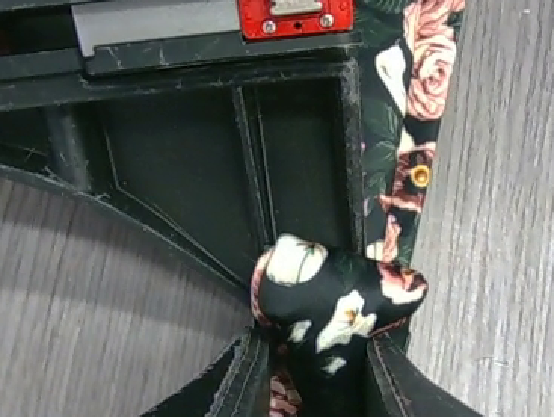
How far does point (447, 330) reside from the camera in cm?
16.9

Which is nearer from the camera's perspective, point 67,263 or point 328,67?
point 328,67

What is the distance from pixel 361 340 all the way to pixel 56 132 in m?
0.078

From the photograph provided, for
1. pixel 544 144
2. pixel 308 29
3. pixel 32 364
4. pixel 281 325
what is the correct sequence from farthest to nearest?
pixel 544 144 → pixel 32 364 → pixel 281 325 → pixel 308 29

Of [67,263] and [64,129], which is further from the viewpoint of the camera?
[67,263]

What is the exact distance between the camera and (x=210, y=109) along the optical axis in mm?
130

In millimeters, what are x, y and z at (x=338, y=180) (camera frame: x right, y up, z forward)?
(14, 6, 135)

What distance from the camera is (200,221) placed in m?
0.140

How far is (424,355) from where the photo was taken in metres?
0.167

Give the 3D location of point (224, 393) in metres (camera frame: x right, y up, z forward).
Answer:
(-0.009, -0.031, 0.098)

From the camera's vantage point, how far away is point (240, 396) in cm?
9.8

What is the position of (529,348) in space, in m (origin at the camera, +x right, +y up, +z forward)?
(0.075, -0.041, 0.168)

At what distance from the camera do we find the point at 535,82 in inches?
7.64

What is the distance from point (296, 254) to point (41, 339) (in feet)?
0.267

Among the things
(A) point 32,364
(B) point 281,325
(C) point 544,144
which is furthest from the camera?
(C) point 544,144

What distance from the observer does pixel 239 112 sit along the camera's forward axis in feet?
0.412

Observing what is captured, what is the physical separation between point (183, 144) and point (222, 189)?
13 millimetres

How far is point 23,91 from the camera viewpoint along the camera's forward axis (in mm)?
120

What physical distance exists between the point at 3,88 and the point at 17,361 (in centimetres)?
8.1

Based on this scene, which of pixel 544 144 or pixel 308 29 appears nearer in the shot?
pixel 308 29

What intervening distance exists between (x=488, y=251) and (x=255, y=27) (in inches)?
4.12

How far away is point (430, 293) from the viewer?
0.565ft
